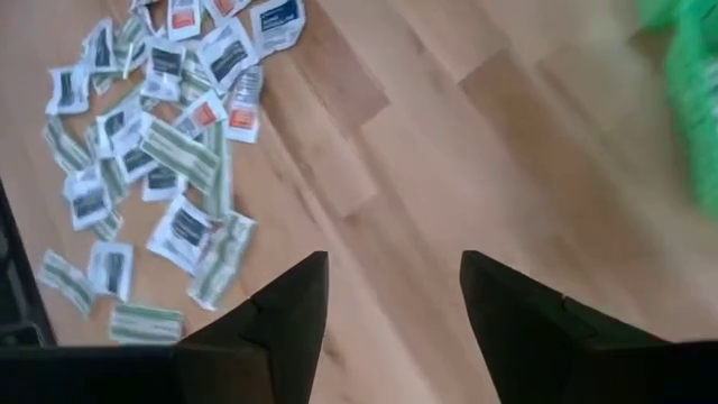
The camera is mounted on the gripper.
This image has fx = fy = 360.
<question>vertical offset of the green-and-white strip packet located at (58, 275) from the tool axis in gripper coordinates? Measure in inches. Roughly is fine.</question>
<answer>down by 6 inches</answer>
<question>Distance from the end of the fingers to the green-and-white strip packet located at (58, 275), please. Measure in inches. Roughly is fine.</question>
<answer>roughly 16 inches</answer>
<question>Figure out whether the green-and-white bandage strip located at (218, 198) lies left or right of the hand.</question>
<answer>left</answer>
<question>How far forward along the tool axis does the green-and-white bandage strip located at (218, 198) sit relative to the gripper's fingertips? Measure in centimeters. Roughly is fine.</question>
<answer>roughly 19 centimeters</answer>
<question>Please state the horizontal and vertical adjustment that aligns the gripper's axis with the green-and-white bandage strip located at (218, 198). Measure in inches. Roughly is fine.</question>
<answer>left by 5 inches, down by 2 inches</answer>
